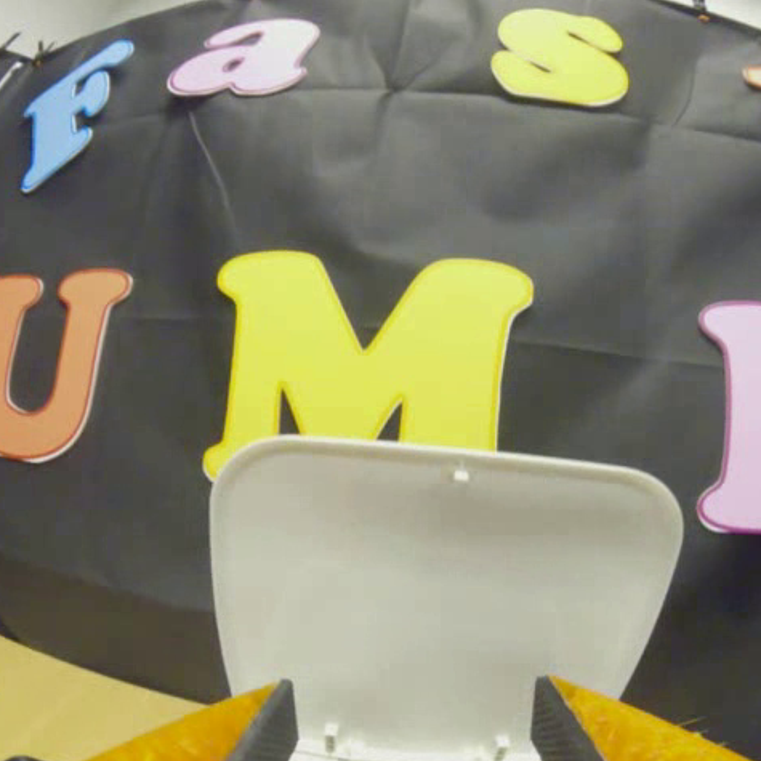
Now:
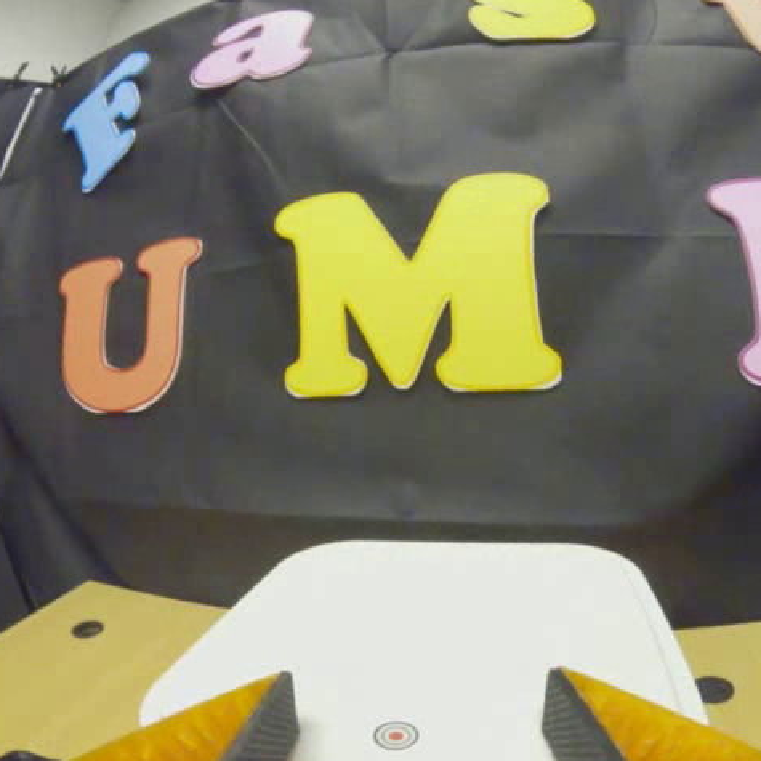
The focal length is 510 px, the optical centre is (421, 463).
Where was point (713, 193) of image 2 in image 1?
[707, 314]
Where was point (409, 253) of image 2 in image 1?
[365, 340]
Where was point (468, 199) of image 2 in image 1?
[443, 287]
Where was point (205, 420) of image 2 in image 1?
[108, 488]
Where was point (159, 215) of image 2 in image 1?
[93, 236]
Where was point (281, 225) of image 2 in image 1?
[225, 278]
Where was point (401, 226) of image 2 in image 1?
[361, 306]
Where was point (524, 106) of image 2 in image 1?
[526, 181]
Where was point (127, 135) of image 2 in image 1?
[83, 134]
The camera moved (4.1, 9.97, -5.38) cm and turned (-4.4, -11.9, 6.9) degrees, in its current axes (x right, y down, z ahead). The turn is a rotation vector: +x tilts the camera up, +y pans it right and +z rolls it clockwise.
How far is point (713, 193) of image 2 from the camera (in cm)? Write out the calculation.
In image 1: (707, 314)
Lens distortion: too large to triangulate
Estimated depth ~ 44.8 cm
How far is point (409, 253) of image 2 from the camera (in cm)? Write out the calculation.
In image 1: (365, 340)
Lens distortion: too large to triangulate
Estimated depth ~ 56.8 cm
